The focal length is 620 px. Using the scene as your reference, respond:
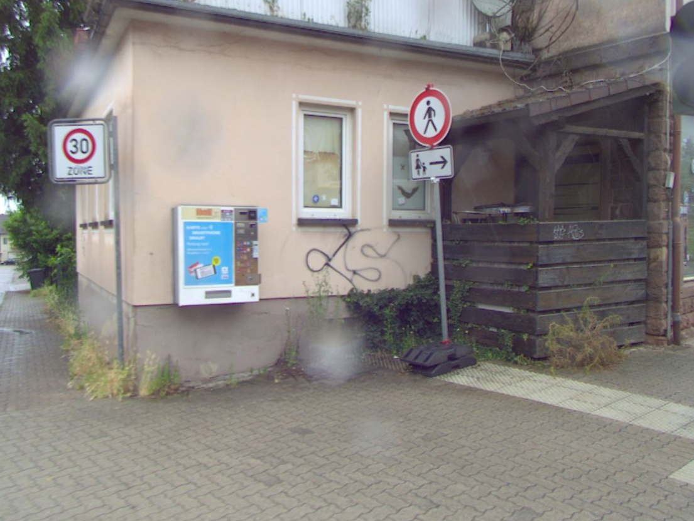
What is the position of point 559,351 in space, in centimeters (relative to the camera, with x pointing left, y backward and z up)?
(-227, -724, -95)

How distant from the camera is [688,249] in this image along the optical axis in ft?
31.2

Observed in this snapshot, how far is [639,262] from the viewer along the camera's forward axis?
813 centimetres

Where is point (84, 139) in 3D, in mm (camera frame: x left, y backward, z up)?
(2887, -6524, 1281)

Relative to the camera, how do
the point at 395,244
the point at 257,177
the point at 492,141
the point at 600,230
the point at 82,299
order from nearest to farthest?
the point at 257,177 < the point at 600,230 < the point at 395,244 < the point at 492,141 < the point at 82,299

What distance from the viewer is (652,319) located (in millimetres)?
8433

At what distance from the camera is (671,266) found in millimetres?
8331

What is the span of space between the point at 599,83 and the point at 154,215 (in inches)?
201

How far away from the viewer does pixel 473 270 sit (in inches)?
314

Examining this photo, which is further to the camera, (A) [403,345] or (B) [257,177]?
(A) [403,345]

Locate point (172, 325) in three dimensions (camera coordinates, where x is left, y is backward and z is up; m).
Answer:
(1.91, -6.61, -0.68)

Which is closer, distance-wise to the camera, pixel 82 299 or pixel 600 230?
pixel 600 230

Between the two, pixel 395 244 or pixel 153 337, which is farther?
pixel 395 244

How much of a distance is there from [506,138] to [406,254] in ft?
7.84

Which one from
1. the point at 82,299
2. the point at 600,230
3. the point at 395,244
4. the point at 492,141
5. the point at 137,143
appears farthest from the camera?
the point at 82,299

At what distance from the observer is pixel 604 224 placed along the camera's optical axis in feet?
25.4

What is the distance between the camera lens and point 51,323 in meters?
12.9

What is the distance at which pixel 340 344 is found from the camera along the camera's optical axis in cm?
790

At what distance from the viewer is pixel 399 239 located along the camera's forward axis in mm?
8312

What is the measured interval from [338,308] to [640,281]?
3.68 meters

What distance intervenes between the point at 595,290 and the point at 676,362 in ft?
3.45

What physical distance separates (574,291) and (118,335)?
540 centimetres

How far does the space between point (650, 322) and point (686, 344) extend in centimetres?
43
